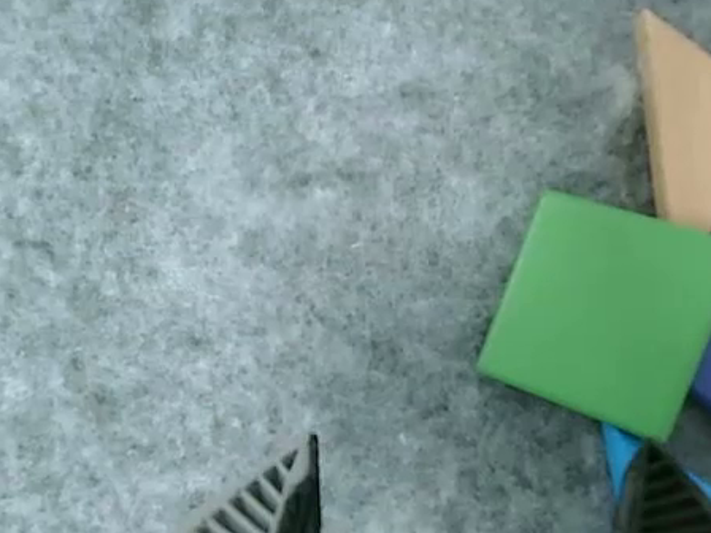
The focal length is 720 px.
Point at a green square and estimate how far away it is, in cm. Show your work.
Position in the image: (613, 302)
Edge pixels: (513, 270), (705, 345)
Span in the image = √((705 - 513)² + (345 - 270)²) = 206 px
Physical span ≈ 3.4 cm
Distance from the camera = focal length × physical span / span in the image = 720 × 3.4 / 206 = 11.9 cm
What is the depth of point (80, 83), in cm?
14.2
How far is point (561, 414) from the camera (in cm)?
13.7
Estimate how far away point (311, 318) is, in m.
0.139
